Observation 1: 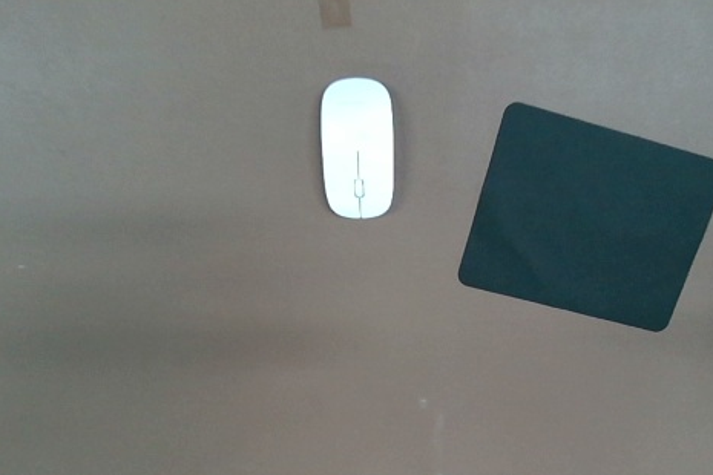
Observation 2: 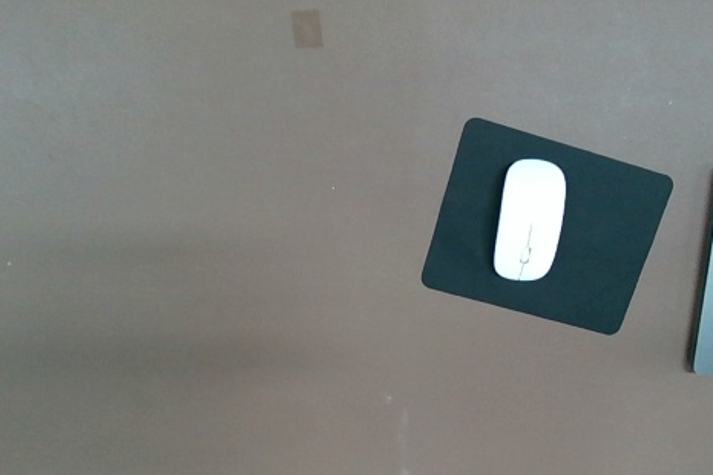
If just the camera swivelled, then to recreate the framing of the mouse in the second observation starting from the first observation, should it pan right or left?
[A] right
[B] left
B
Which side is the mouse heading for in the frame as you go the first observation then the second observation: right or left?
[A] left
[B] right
B
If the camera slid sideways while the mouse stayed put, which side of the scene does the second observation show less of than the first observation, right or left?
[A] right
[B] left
A
